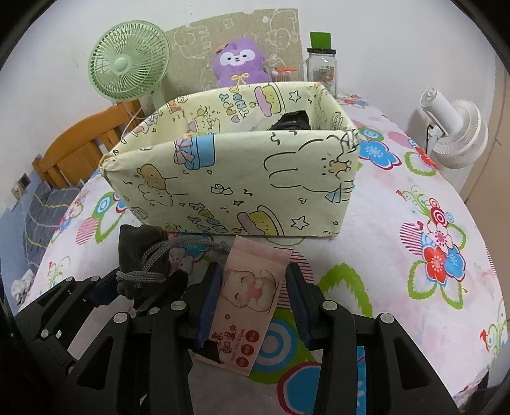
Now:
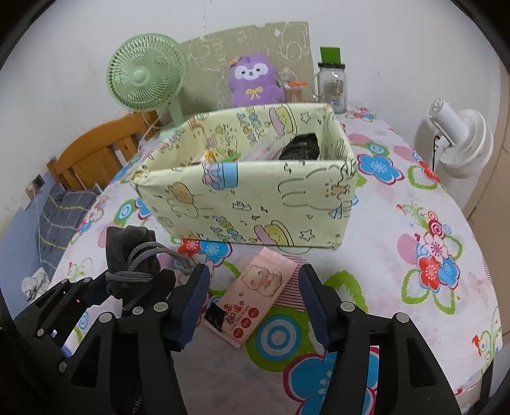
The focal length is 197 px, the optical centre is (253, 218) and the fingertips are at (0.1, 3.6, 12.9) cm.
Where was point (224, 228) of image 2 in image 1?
[203, 217]
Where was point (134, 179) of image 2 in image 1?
[102, 165]
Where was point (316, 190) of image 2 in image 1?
[311, 167]
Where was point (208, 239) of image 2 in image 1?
[187, 230]
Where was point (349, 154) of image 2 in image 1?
[349, 125]
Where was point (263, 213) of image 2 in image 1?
[247, 197]
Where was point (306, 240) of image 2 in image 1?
[299, 229]
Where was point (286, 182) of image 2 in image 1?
[273, 156]
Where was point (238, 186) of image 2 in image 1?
[215, 165]
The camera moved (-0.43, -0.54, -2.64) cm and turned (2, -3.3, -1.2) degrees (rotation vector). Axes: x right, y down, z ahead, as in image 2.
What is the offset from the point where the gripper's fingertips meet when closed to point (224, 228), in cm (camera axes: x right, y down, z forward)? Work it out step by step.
Match in image 1: (203, 217)
Lens distortion: small
Corrected for the turn = (203, 217) rotated by (-2, 3.3, 1.2) degrees = (215, 223)
Parallax in x = 215 - 224 = -9 px, too small to triangulate
Depth by eye ~ 18.6 cm
Right of the camera = (x - centre x) * depth / focal length = (224 - 253) * 18.6 / 197 = -2.7 cm
Down from the camera = (y - centre y) * depth / focal length = (228 - 218) * 18.6 / 197 = 0.9 cm
Offset = (right, down, depth) - fingertips = (-2.7, 0.9, 18.6) - (0.1, 3.6, 12.9) = (-2.8, -2.7, 5.7) cm
Would closing now pinch that exact spot? no
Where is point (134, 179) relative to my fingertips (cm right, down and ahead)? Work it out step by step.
Match in image 1: (102, 165)
Lens distortion: too large to triangulate
Depth by eye ~ 15.7 cm
Right of the camera ~ -11.1 cm
Down from the camera ~ -3.6 cm
Offset = (right, down, depth) - fingertips = (-11.1, -3.6, 15.7) - (0.1, 3.6, 12.9) = (-11.2, -7.2, 2.8) cm
Would closing now pinch that exact spot? no
